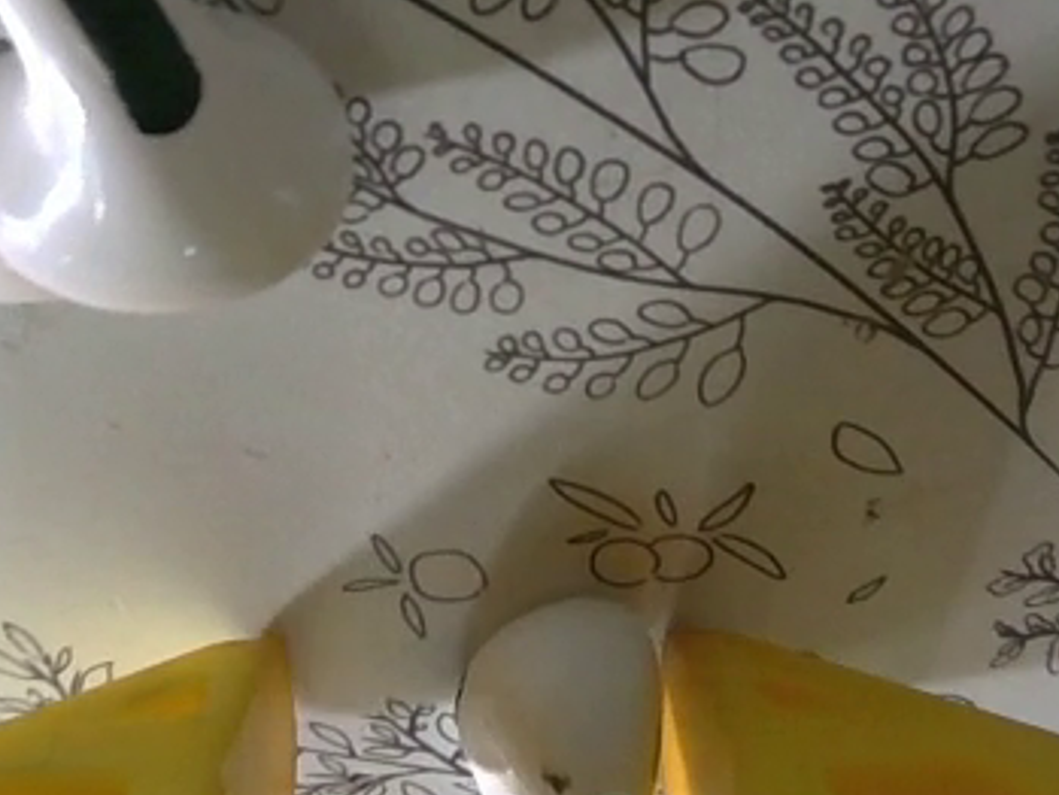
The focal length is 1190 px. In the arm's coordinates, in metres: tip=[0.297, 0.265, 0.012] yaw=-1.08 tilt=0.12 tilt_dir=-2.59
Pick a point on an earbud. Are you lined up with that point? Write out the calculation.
Earbud: pixel (147, 156)
Spot straight below the gripper: (479, 690)
Gap right in the image ≈ -0.014 m
Gap up in the image ≈ 0.057 m
Image right, in the arm's axes = (cos(yaw), sin(yaw)) = (cos(-1.08), sin(-1.08)) = (0.471, -0.882)
Image up, in the arm's axes = (-sin(yaw), cos(yaw)) = (0.882, 0.471)
Move = gap right × image right + gap up × image up = -0.014 × (0.471, -0.882) + 0.057 × (0.882, 0.471) = (0.044, 0.039) m
Goal = tip + move = (0.297, 0.265) + (0.044, 0.039) = (0.341, 0.304) m
Length of the move = √(0.044² + 0.039²) = 0.059 m
Lined up (within 0.02 m)? 0.059 ≥ 0.02, so no
